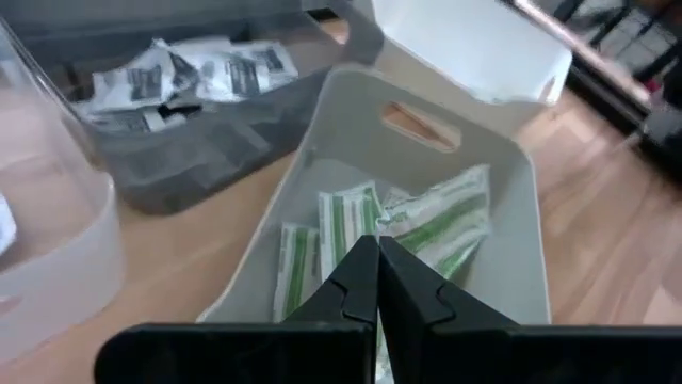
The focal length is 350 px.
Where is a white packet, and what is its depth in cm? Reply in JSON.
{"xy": [299, 281], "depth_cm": 19.3}
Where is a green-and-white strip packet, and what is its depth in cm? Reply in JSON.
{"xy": [352, 211], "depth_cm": 21.7}
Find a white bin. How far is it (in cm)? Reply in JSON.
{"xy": [467, 53], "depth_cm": 38.4}
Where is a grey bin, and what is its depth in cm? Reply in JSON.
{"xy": [172, 165], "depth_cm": 19.4}
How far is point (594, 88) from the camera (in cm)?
46.4
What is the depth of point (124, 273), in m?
0.184
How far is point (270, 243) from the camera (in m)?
0.205
